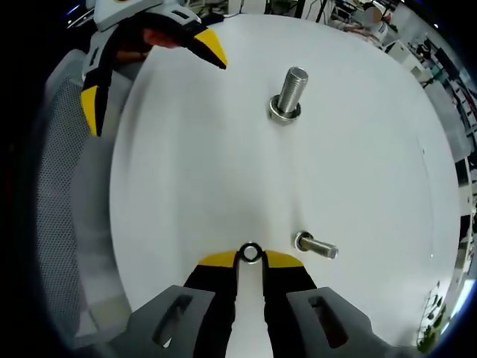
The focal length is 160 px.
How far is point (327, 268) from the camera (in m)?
0.14
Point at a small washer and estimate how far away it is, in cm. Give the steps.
Location: (247, 245)
Opposite edges: (242, 261), (258, 245)
Apparent size = √((258 − 242)² + (261 − 245)²) = 23 px
Physical size ≈ 1.9 cm
Distance = focal length × physical size / apparent size = 160 × 1.9 / 23 = 13.2 cm
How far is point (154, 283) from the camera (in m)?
0.13
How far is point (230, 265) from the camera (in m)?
0.08
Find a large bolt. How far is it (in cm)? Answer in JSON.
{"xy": [284, 104], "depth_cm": 14.5}
